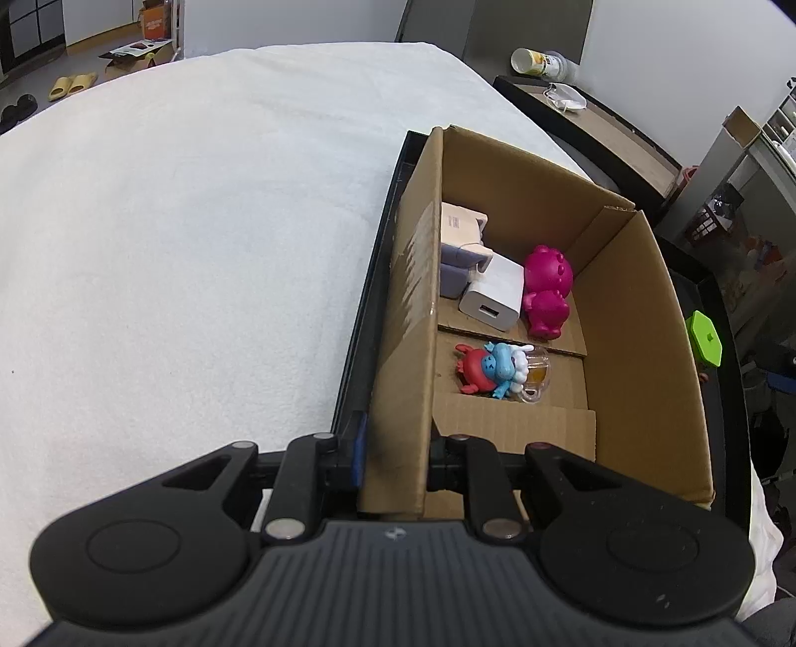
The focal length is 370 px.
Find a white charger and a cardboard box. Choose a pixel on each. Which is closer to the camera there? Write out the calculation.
White charger: at (493, 297), depth ≈ 21.5 cm
Cardboard box: at (623, 400), depth ≈ 18.9 cm
Depths: 18.9 < 21.5
Closer to the camera: cardboard box
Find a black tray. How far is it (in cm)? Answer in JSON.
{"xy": [695, 284], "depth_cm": 35.4}
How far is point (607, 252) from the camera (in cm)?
22.5
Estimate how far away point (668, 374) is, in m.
0.155
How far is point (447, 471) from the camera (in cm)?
9.6
